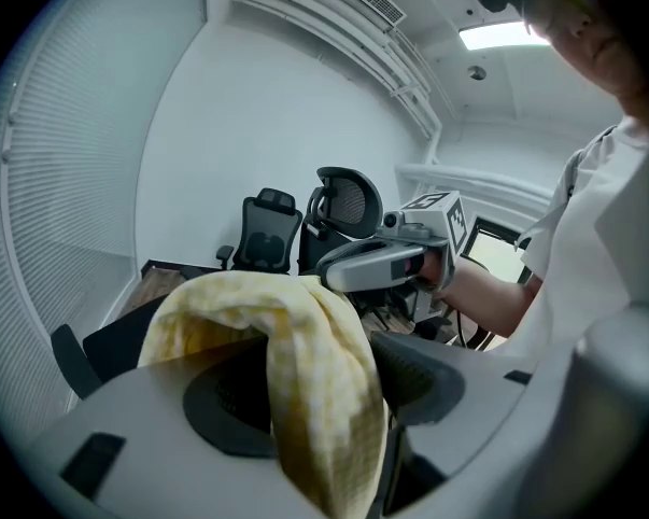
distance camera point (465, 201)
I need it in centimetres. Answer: 170.8
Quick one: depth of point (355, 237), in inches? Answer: 16.5
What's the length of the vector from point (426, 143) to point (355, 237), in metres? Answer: 3.182
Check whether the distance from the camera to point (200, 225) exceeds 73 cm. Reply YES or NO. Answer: YES
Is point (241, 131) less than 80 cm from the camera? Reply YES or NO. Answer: NO
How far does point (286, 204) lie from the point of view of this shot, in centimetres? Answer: 131.3
